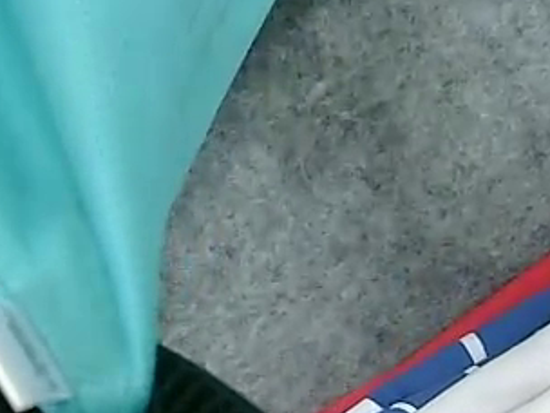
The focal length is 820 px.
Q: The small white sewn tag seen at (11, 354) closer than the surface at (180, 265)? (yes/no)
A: Yes.
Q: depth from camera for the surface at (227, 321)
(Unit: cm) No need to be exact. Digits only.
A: 27
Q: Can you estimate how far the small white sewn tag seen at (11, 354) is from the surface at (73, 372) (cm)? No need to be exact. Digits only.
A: 1
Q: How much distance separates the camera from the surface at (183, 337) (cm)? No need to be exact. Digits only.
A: 26
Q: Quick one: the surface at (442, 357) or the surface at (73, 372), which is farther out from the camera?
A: surface at (442, 357)
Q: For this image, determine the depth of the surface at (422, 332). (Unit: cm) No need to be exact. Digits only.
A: 28
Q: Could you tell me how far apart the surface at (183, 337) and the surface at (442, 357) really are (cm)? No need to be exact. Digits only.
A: 8
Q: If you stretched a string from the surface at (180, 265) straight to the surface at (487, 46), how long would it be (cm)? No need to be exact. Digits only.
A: 11
